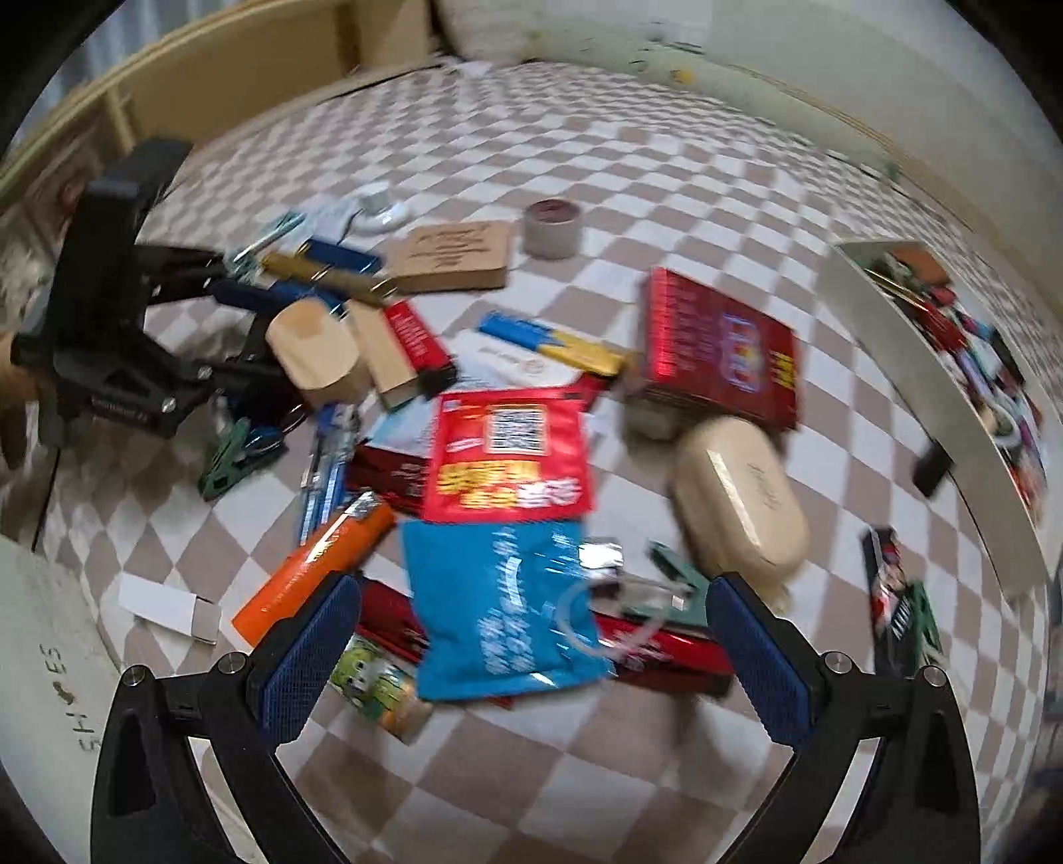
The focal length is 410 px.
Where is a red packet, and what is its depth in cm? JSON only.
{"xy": [509, 459], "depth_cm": 16.1}
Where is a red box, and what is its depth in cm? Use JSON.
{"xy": [718, 346], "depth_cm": 15.9}
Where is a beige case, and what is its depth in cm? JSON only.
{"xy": [738, 499], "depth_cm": 13.5}
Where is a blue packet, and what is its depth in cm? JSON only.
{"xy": [505, 605], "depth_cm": 12.7}
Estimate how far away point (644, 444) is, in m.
0.18
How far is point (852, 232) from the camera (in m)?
0.31
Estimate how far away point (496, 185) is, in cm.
31.8
